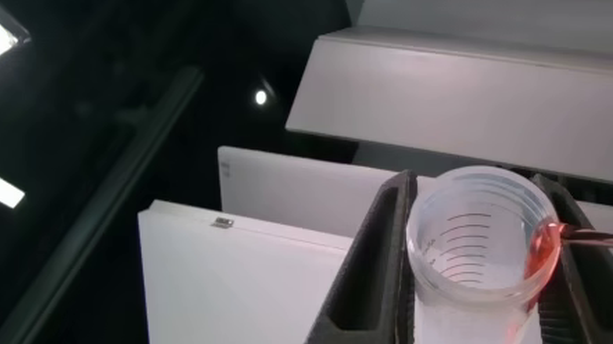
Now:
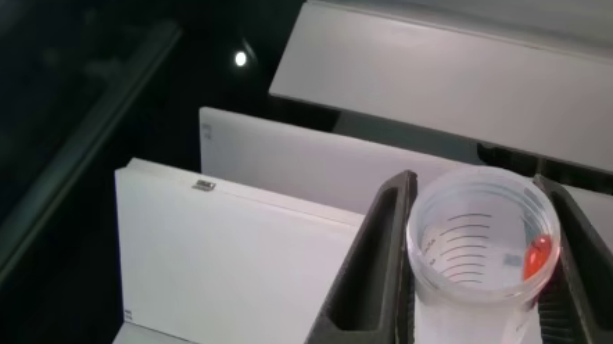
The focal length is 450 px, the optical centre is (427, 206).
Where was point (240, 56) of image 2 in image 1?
[260, 94]
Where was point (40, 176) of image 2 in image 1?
[75, 222]
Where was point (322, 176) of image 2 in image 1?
[338, 207]
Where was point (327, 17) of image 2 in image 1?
[339, 51]
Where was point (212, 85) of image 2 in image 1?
[235, 124]
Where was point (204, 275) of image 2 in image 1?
[226, 311]
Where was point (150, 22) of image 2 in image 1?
[174, 69]
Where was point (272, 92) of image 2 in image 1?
[289, 127]
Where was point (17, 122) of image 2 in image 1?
[53, 172]
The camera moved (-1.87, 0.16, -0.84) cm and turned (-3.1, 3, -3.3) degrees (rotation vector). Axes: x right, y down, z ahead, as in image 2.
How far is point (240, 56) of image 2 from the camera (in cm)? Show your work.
Match in image 1: (260, 94)
Lens distortion: small
With the camera's turn undone = (260, 94) rotated by (3.1, -3, 3.3) degrees = (237, 55)
Parallax in x = 237 - 240 = -3 px, too small to triangulate
Depth: about 345.1 cm
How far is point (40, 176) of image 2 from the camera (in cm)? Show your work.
Match in image 1: (75, 222)
Lens distortion: small
With the camera's turn undone = (75, 222) rotated by (3.1, -3, 3.3) degrees = (35, 176)
Parallax in x = 35 - 40 = -5 px, too small to triangulate
Depth: about 249.6 cm
